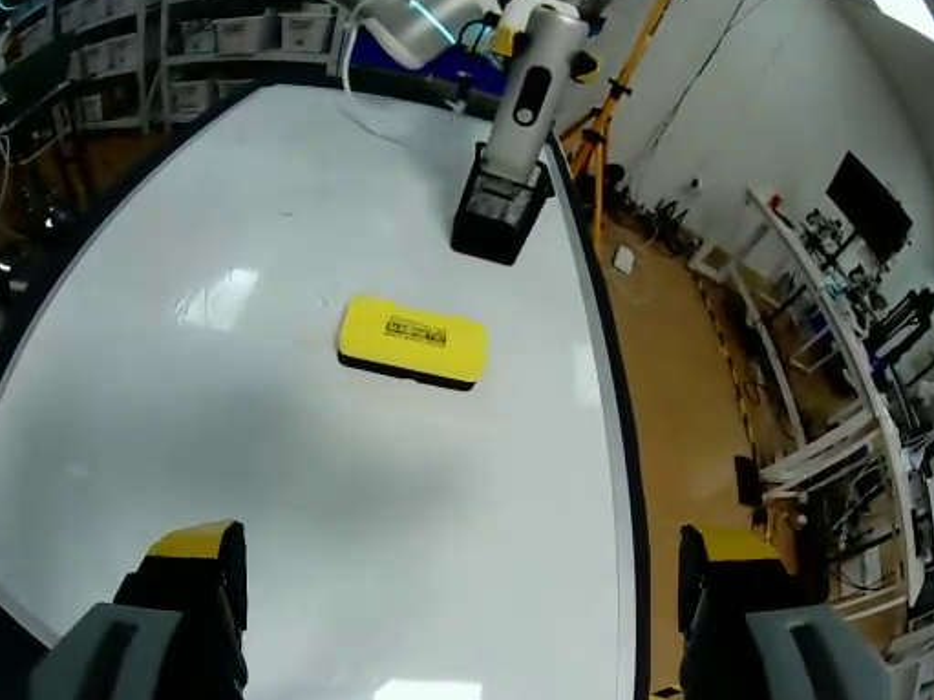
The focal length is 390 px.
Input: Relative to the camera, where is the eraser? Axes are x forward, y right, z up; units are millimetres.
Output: (283, -39, 17)
